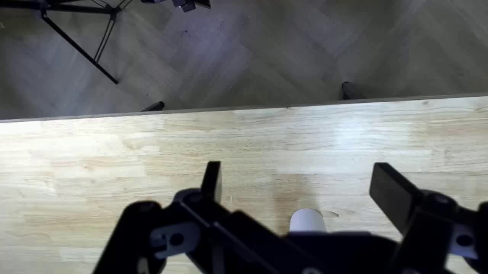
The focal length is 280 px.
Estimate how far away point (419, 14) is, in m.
1.149
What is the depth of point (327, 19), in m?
1.208
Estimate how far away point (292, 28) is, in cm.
124.1
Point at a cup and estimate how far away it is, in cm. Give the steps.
Pixel: (307, 220)
Edge pixels: (290, 220), (323, 220)
Apparent size = 323 − 290 = 33 px
Actual size ≈ 6.6 cm
Distance from the camera = focal length × actual size / apparent size = 280 × 6.6 / 33 = 56.0 cm
